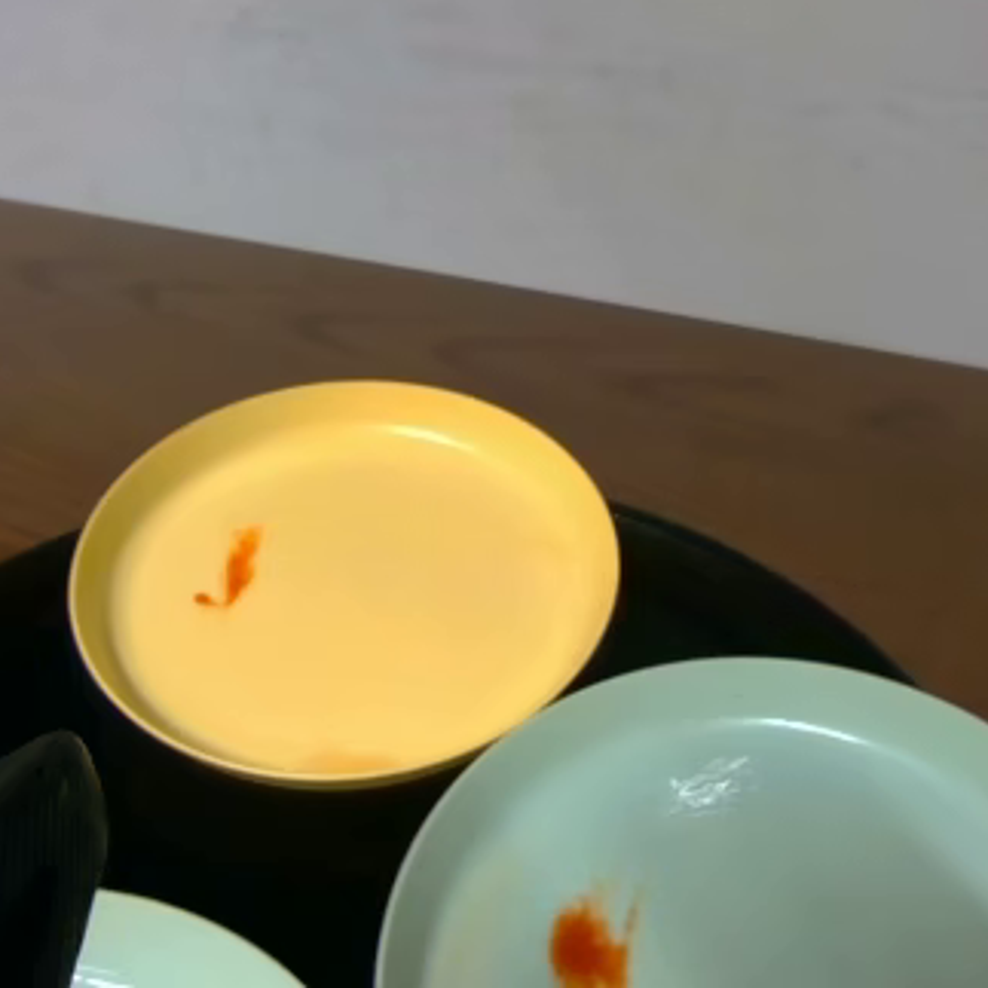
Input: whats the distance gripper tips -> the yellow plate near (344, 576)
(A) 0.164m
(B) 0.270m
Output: B
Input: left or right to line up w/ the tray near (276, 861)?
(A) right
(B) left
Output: B
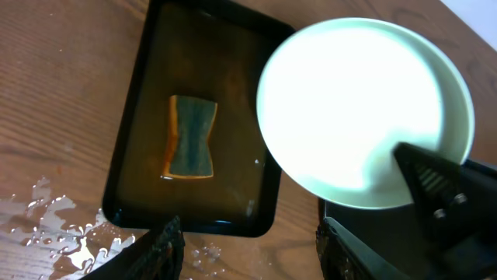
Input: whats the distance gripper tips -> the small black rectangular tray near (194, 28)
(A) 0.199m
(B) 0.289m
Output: B
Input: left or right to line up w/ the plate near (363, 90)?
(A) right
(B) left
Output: A
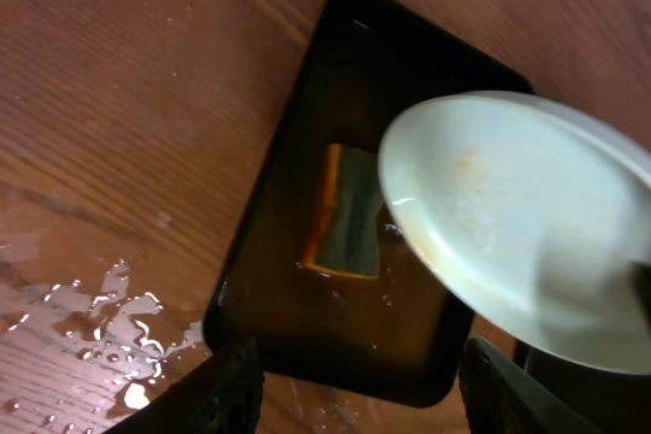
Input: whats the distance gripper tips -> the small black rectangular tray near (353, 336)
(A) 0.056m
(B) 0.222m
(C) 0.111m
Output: B
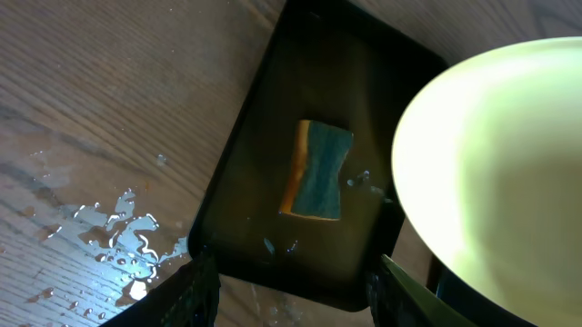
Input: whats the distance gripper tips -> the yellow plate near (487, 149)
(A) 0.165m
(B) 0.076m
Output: A
